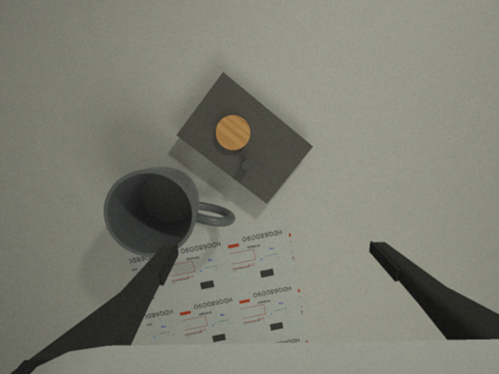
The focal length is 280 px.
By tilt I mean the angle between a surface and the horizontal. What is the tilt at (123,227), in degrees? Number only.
88
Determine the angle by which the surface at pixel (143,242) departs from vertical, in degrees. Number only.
2
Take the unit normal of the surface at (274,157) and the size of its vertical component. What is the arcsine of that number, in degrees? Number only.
90
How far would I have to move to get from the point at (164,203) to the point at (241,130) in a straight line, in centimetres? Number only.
13.0
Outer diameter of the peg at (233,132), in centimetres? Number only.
3.7
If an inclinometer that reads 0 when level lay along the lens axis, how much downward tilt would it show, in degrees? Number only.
79
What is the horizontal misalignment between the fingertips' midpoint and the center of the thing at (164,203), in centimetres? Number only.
9.8
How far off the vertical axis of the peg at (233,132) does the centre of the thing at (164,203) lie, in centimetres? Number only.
10.9
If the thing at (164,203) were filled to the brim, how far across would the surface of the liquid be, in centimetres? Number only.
7.8
